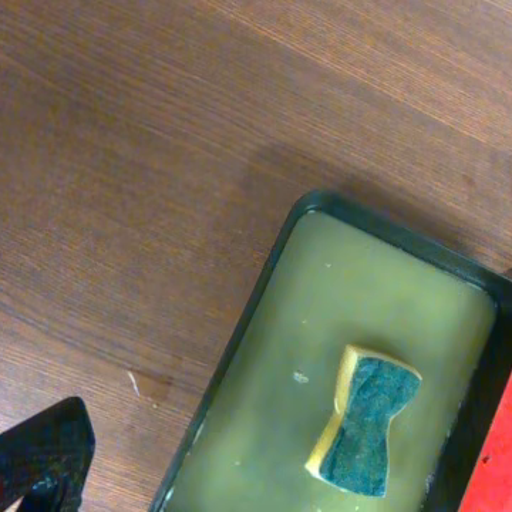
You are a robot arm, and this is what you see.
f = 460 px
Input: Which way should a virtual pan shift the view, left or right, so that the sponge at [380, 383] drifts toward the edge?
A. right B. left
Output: B
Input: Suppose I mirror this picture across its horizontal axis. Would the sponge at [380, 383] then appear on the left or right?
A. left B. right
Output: B
